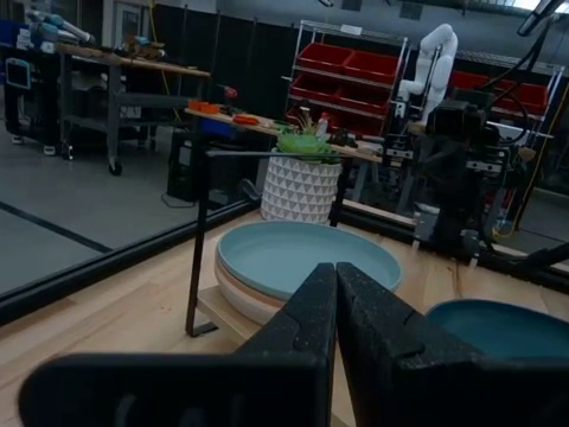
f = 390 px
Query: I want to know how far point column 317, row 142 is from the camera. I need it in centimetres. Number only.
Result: 66.8
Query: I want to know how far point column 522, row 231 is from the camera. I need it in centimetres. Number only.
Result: 334.9
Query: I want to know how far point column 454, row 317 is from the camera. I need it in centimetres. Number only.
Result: 32.6
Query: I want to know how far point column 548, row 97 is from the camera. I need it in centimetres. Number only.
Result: 317.4
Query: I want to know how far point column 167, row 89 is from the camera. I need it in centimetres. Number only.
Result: 396.8
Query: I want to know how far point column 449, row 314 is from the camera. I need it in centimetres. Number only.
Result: 32.3
